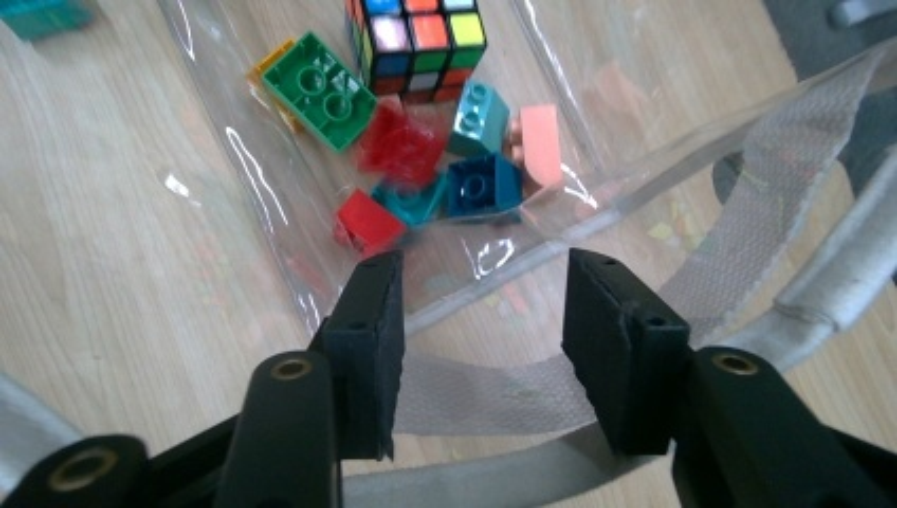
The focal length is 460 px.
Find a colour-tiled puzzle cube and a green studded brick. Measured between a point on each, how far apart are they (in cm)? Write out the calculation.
Colour-tiled puzzle cube: pixel (415, 41), depth ≈ 20.8 cm
Green studded brick: pixel (318, 92), depth ≈ 21.1 cm
Difference in the image plane ≈ 5.0 cm
Depth difference = 21.1 − 20.8 = 0.3 cm
Distance = √(difference in the image plane² + depth difference²) = √(5.0² + 0.3²) = 5.0 cm
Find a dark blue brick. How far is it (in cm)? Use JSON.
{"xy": [481, 189], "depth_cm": 24.5}
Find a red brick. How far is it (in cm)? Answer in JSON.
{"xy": [371, 225], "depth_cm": 22.0}
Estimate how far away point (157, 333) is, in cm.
22.3
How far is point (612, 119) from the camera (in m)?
0.29
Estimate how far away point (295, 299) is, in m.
0.24
